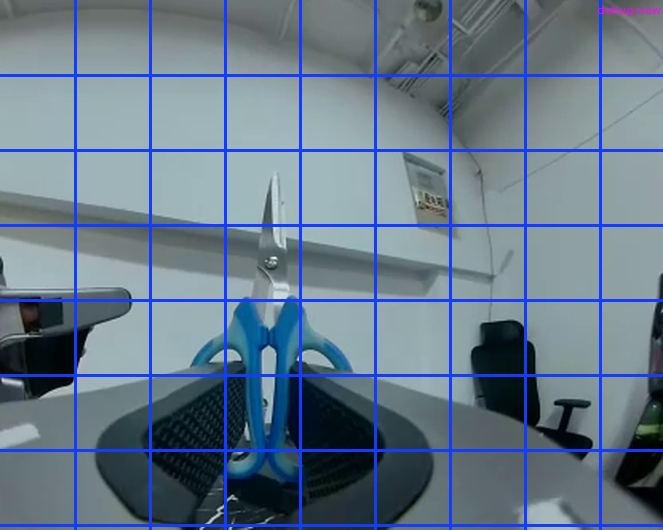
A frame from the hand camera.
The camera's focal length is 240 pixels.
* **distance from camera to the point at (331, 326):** 3.6 feet
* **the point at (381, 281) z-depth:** 4.3 feet
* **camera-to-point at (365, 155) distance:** 4.2 feet
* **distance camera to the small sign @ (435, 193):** 5.1 feet
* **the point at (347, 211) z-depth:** 3.6 feet
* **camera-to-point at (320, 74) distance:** 4.3 feet
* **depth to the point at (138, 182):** 2.2 feet
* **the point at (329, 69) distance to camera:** 4.5 feet
